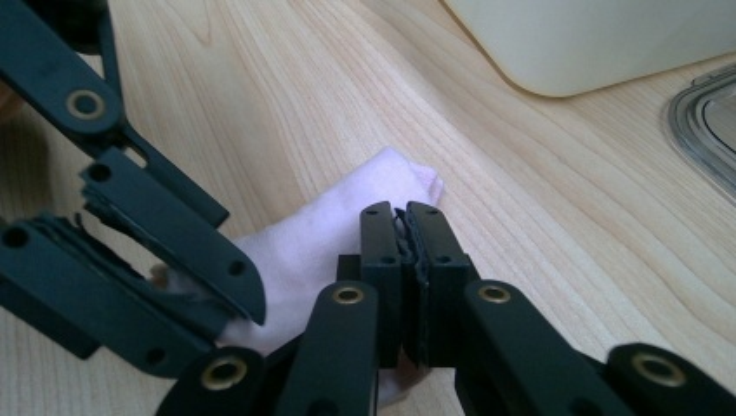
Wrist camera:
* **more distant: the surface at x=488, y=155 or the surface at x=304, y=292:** surface at x=488, y=155
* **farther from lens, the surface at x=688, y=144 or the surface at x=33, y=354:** surface at x=688, y=144
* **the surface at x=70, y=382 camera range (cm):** 10.6
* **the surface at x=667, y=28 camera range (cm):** 15.5
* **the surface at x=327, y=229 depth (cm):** 9.9
